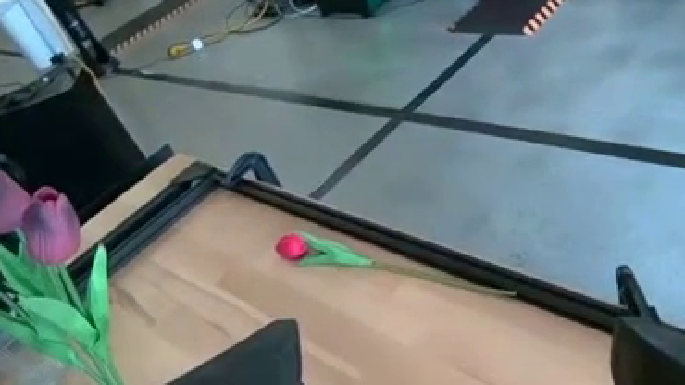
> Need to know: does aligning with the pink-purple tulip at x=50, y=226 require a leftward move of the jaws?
Yes.
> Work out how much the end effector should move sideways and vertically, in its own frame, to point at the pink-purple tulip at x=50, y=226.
22.0 centimeters to the left, 6.1 centimeters down.
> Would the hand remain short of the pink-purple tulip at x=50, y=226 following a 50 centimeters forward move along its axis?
No.
